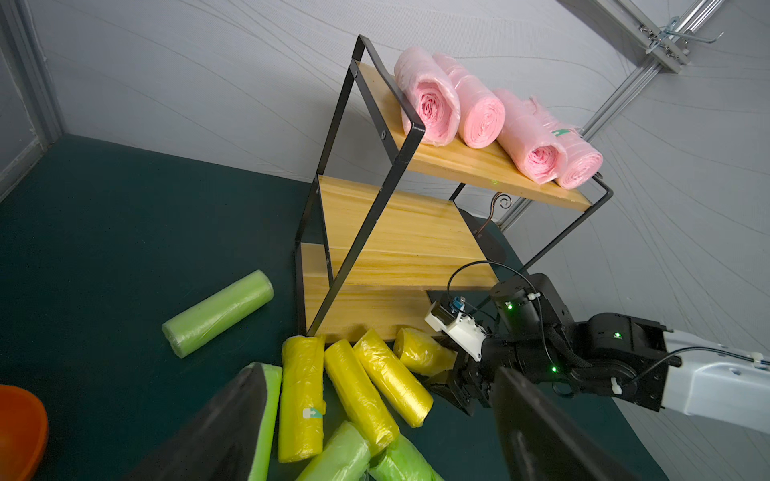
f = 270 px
(1) Which is closer to the gripper's fingertips, the pink roll at (423, 82) or the outermost yellow roll at (367, 411)?
Solution: the pink roll
(2) Should the gripper move right or left so that it ends up closer to the light green roll at (204, 321)?
Solution: left
(3) For the light green roll at (204, 321) to reach the pink roll at (423, 82), which depth direction relative to the camera is needed: farther or closer?
Solution: closer
(4) In the image, is the outermost yellow roll at (367, 411) up or down from the light green roll at (204, 321)?
Solution: down
